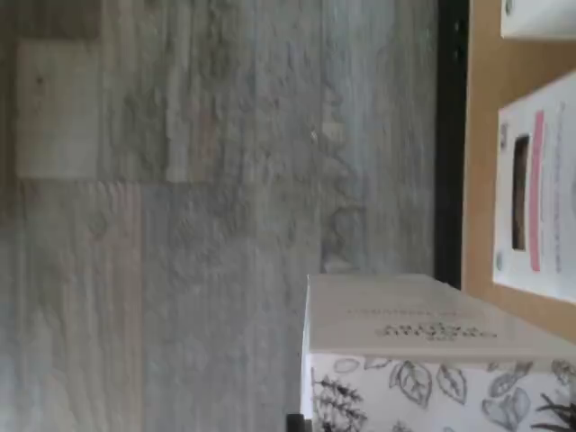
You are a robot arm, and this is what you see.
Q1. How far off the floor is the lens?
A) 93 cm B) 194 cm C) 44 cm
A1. C

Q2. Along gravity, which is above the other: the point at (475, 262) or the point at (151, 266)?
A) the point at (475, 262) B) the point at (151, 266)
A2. A

